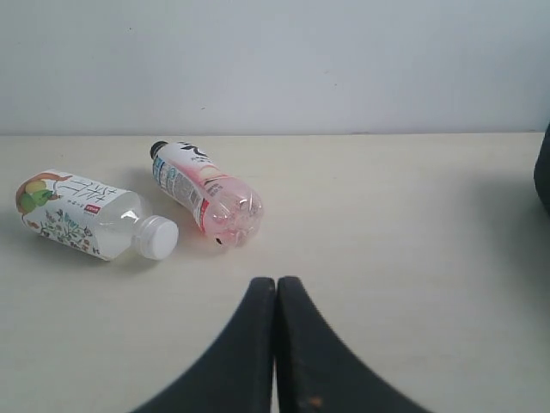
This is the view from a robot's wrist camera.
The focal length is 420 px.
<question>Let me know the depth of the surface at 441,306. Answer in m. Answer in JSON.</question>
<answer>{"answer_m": 0.379}</answer>
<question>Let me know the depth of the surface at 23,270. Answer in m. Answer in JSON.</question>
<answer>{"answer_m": 0.422}</answer>
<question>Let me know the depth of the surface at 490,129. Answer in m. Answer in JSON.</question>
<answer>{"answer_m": 0.715}</answer>
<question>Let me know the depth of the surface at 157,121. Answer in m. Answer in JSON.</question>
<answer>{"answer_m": 0.708}</answer>
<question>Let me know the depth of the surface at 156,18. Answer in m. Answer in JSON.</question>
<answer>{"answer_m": 0.613}</answer>
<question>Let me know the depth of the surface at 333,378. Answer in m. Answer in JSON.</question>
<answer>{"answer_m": 0.070}</answer>
